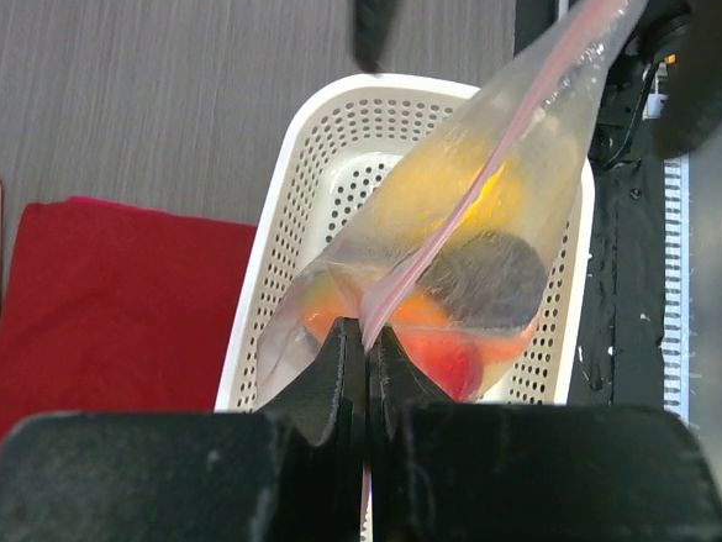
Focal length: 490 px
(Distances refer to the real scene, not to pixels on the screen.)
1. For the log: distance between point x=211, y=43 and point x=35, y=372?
33.9 cm
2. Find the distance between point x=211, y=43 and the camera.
47.8 cm
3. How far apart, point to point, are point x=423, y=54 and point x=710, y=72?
42.4 cm
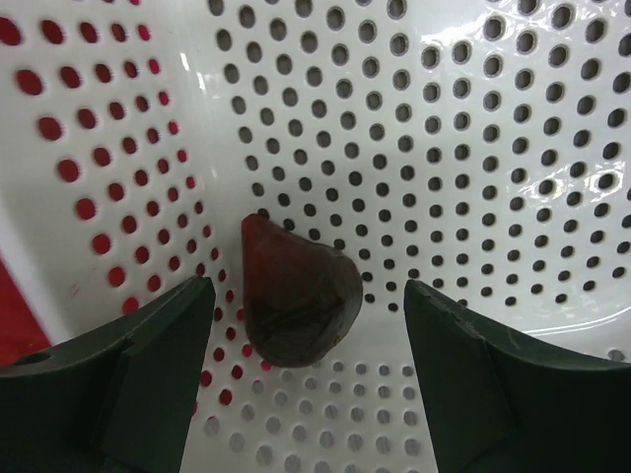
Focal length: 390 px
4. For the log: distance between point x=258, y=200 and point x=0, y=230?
9.4 cm
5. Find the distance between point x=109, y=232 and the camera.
11.7 cm
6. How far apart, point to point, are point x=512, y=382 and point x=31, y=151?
11.9 cm
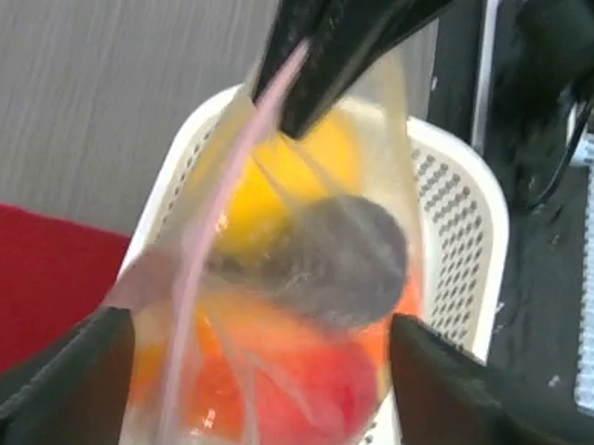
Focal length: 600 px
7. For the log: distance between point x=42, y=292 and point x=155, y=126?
16.7 cm
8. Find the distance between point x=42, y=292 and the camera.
42.7 cm
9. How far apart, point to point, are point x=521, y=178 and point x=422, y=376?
43.8 cm
